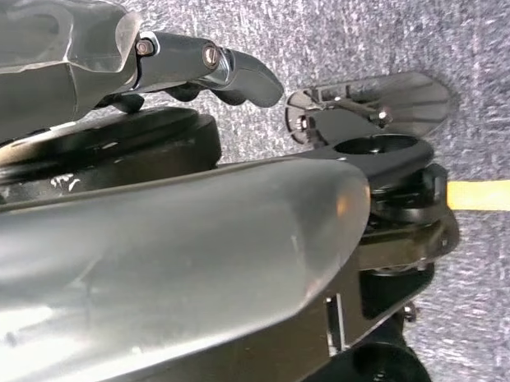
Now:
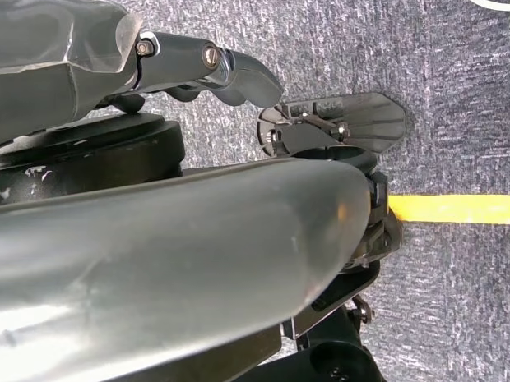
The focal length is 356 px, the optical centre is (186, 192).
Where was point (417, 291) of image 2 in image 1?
[460, 283]
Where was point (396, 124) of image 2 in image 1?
[438, 105]
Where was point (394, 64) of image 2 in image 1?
[437, 40]
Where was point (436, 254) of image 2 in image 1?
[483, 244]
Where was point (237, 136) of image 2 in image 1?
[264, 123]
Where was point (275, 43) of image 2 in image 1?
[303, 24]
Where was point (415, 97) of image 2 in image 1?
[461, 75]
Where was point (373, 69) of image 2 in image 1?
[413, 46]
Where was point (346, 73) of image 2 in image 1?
[383, 52]
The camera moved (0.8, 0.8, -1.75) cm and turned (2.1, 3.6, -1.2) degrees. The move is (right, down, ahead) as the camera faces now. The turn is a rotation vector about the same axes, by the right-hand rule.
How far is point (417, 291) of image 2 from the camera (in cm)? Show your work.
In image 1: (460, 283)
Lens distortion: small
Without the rotation = (460, 283) rotated by (-2.1, -3.6, 1.2) degrees = (426, 298)
Shift in x = 426 - 417 = 9 px, too small to triangulate
Depth by eye ≈ 71.2 cm
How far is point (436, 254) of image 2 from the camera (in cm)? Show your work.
In image 1: (483, 244)
Lens distortion: small
Without the rotation = (483, 244) rotated by (-2.1, -3.6, 1.2) degrees = (447, 260)
Shift in x = 447 - 436 = 11 px
Pixels from centre = 447 - 186 = 261 px
Depth = (focal length × move right - pixels from centre × move ahead) / shift = (356 × 0.8 - 261 × (-1.75)) / 11 = (284.8 - (-456.75)) / 11 = 741.55 / 11 = 67.4 cm
